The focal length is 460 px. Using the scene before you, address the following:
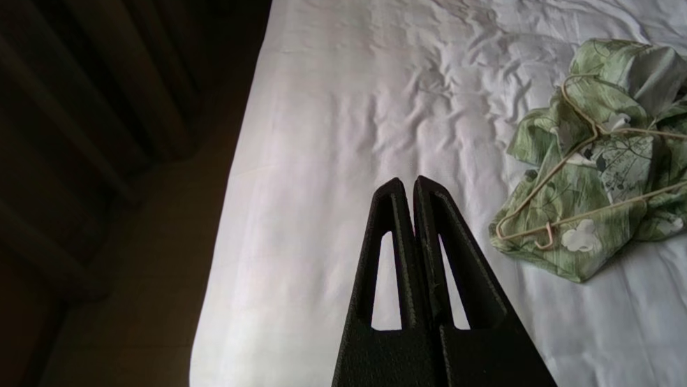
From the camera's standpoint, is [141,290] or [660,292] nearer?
[660,292]

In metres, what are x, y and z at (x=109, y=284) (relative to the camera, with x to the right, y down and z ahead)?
(-0.678, 0.266, 1.329)

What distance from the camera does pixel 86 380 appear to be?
1.154 meters

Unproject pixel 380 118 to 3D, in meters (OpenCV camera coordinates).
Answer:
(0.062, -0.124, 0.752)

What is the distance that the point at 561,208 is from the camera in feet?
1.877

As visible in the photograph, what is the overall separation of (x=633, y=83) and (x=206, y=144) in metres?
1.341

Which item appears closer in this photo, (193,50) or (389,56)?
(389,56)

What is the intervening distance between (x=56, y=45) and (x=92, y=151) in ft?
1.190

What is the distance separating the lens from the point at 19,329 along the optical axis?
1.203m

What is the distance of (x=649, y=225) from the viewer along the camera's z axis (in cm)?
56.0

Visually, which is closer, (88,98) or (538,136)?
(538,136)

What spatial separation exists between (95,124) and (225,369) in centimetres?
111.7

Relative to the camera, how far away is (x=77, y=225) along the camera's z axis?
4.493 ft

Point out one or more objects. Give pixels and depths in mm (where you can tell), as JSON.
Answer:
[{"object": "thin cream wire hanger", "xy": [648, 194]}, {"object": "light green flowered shirt", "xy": [610, 158], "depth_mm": 577}]

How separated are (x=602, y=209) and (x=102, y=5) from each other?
3.680 ft

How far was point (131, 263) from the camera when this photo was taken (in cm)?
136.1

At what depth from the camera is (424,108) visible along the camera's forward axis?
759mm

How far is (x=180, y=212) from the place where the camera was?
4.775 feet
